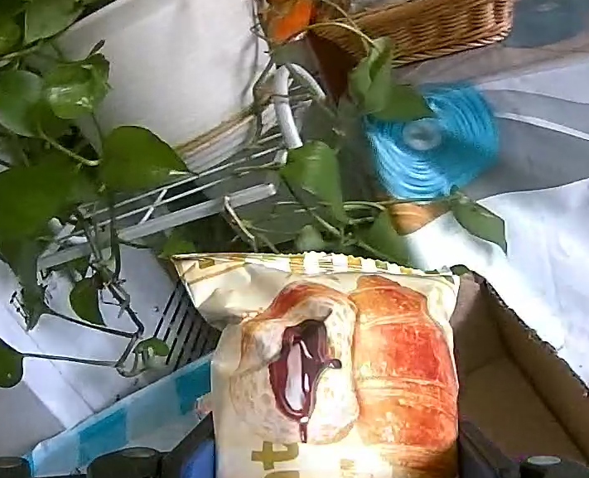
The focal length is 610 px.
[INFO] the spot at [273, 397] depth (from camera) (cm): 12
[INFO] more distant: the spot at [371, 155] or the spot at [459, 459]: spot at [371, 155]
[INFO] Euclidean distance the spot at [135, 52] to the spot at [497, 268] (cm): 34
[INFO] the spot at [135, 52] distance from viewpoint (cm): 40
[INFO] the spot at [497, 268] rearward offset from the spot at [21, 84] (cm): 14
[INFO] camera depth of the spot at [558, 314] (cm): 52
